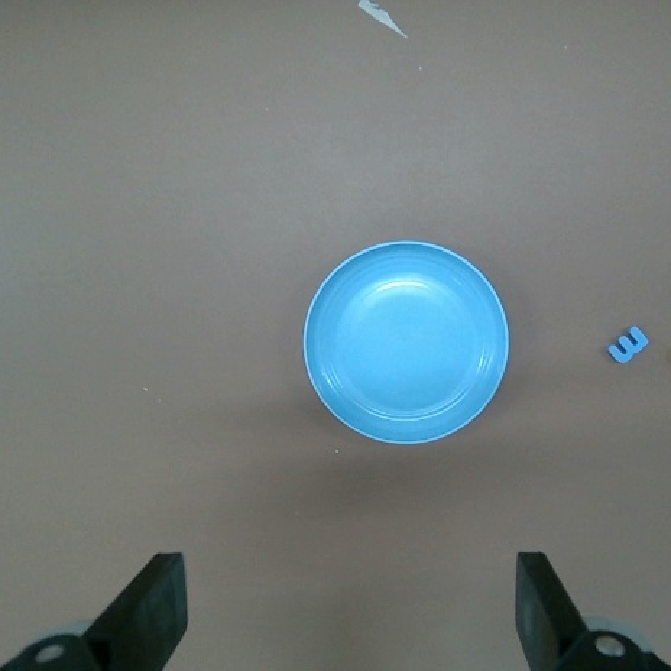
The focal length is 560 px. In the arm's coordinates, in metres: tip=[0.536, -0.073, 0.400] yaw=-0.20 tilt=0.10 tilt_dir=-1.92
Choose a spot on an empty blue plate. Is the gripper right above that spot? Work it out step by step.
Empty blue plate: at (408, 342)
Where the gripper would land: (382, 342)
Gap right in the picture ≈ 0.025 m
Gap up in the picture ≈ 0.001 m
Picture right, in the arm's axes = (cos(yaw), sin(yaw)) = (cos(-0.20), sin(-0.20)) = (0.980, -0.199)
Picture up, in the arm's axes = (-sin(yaw), cos(yaw)) = (0.199, 0.980)
Move = gap right * picture right + gap up * picture up = 0.025 * (0.980, -0.199) + 0.001 * (0.199, 0.980) = (0.025, -0.004) m
Goal = tip + move = (0.536, -0.073) + (0.025, -0.004) = (0.561, -0.077) m
Distance to move = sqrt(0.025^2 + (-0.004)^2) = 0.025 m
Lined up (within 0.02 m)? 0.025 >= 0.02, so no
